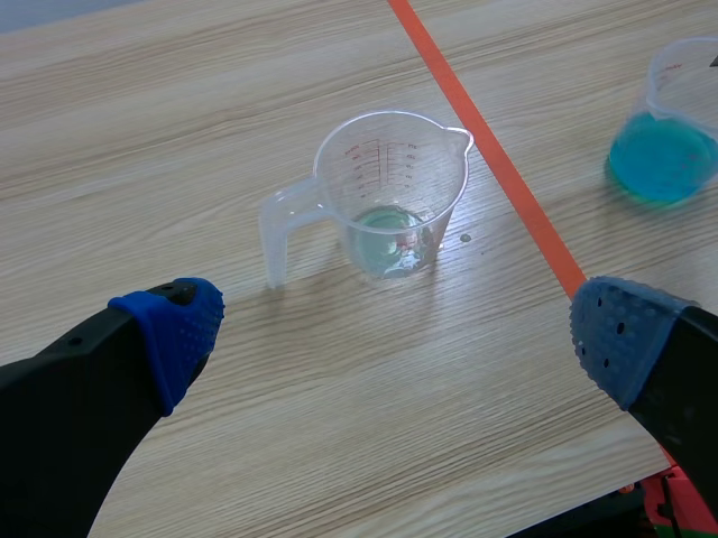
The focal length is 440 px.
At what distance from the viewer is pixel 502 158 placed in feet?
1.220

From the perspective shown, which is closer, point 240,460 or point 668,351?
point 668,351

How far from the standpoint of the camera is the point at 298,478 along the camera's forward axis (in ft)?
0.906

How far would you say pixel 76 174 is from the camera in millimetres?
384

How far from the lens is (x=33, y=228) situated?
362 millimetres

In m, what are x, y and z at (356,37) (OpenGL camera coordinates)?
(-0.006, 0.245, -0.445)

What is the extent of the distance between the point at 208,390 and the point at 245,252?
108 millimetres

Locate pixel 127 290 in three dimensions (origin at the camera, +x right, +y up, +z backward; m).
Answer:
(-0.179, -0.010, -0.335)

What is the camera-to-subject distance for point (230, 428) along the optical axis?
29.0cm

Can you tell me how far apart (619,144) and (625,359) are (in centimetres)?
31.3

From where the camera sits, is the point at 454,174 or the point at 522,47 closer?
the point at 454,174

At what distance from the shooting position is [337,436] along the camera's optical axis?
286mm

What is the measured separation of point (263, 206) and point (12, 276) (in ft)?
0.666

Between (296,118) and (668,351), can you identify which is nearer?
(668,351)

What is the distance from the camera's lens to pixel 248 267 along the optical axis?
1.115 feet

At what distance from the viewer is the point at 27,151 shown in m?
0.397

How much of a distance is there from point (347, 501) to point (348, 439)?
0.118 ft

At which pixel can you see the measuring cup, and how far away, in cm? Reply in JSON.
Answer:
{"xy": [386, 197], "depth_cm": 35.0}
